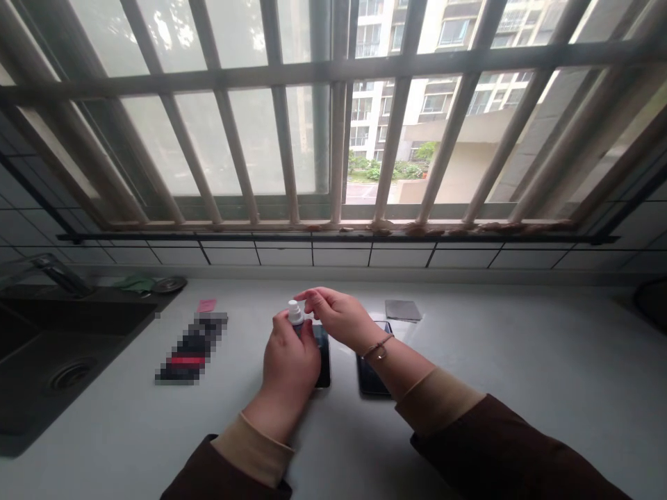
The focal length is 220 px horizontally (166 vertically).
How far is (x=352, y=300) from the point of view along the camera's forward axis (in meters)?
0.354

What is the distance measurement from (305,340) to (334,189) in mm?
395

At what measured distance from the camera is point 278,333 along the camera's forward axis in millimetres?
323

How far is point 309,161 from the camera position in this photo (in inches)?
23.53

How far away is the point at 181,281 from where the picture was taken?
60.2 centimetres

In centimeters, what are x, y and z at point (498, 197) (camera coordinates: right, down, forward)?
(52.1, -22.6, 78.5)

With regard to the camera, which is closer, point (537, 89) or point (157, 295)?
point (537, 89)

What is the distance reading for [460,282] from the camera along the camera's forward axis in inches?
25.11

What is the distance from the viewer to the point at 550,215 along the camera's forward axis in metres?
0.610

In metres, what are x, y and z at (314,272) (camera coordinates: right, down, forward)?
(-0.060, 0.087, 0.636)

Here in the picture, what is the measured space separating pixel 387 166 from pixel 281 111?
0.235m

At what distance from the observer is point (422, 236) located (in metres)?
0.560

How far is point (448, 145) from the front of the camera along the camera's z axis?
0.439 metres

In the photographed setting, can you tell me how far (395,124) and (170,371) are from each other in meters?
0.714

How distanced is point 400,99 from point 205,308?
68.6 centimetres

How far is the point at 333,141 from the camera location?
16.97 inches

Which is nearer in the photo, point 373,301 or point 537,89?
point 537,89

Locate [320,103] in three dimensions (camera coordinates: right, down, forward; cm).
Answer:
(-3.0, -40.8, 46.8)

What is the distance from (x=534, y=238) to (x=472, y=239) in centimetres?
13.3

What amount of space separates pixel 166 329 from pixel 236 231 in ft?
1.062
